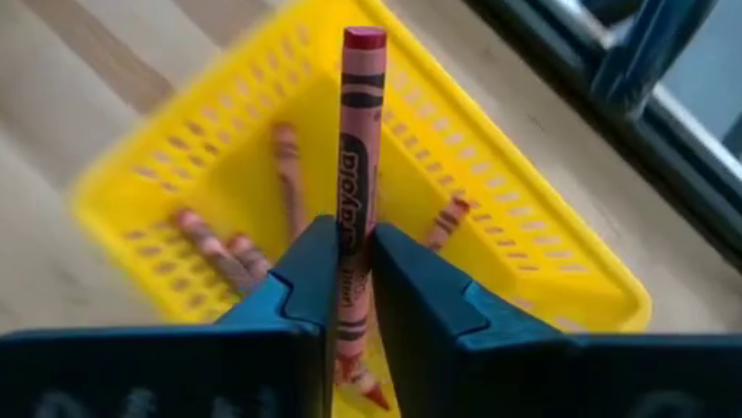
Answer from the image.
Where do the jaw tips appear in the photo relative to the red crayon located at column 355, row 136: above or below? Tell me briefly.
The jaw tips appear below the red crayon located at column 355, row 136 in the photo.

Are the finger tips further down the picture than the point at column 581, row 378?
No.

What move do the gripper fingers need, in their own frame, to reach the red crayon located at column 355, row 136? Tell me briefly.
Estimate: 0.4 cm left, 2.8 cm up and 0.9 cm back.

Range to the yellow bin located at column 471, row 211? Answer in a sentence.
I'd say 19.2 cm.

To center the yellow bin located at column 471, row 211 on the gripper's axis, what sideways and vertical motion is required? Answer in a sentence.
In the end effector's frame, pointing the fingers straight at the yellow bin located at column 471, row 211 calls for a shift of 5.1 cm right and 3.2 cm down.

